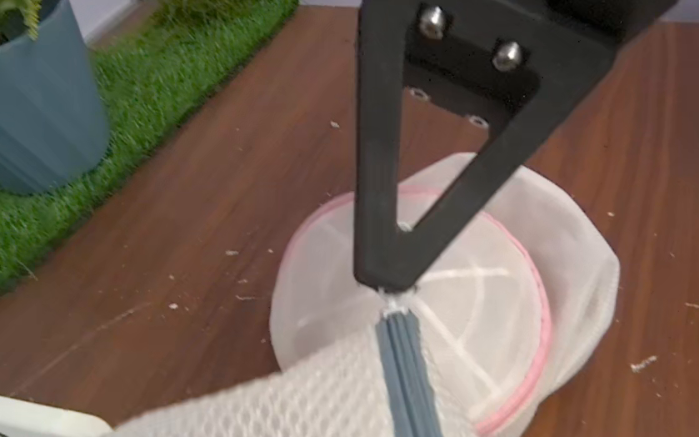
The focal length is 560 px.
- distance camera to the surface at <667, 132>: 464 millimeters
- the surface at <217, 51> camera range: 610 millimeters
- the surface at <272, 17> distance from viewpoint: 662 millimeters
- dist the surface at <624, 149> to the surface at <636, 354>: 184 millimeters
